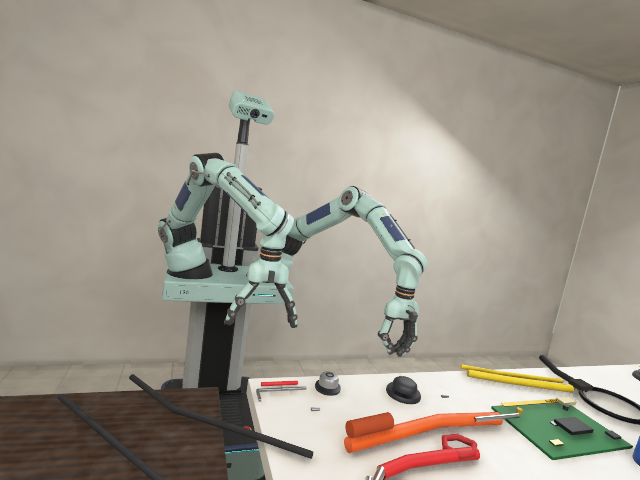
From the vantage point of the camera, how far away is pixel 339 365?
2.906 meters

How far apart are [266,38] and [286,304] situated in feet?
6.372

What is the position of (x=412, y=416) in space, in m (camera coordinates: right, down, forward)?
(0.266, 0.508, 1.081)

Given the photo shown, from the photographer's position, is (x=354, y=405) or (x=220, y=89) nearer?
(x=354, y=405)

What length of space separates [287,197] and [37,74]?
1.542 metres

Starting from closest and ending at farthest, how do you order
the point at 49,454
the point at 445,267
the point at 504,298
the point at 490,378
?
the point at 49,454, the point at 490,378, the point at 445,267, the point at 504,298

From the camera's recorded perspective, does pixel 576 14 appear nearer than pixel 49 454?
No

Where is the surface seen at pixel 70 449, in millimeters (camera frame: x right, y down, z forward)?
(-566, 475, 852)

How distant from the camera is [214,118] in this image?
234.9 cm

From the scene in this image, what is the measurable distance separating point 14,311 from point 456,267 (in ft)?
10.253

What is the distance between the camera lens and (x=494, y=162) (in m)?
3.082

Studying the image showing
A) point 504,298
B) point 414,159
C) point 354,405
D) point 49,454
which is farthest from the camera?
point 504,298

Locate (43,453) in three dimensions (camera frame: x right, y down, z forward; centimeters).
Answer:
(-61.1, 47.2, 83.0)

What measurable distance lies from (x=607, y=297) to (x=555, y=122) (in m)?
1.564

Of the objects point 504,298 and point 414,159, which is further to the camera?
point 504,298

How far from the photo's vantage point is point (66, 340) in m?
2.348

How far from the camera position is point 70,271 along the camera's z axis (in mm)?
2275

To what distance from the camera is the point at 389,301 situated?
3.847 ft

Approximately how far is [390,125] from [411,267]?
1.860 m

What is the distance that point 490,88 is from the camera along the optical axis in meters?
2.924

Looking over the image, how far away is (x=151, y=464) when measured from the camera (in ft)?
2.773

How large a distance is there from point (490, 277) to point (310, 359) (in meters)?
1.740

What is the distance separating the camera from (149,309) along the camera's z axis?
8.093 ft
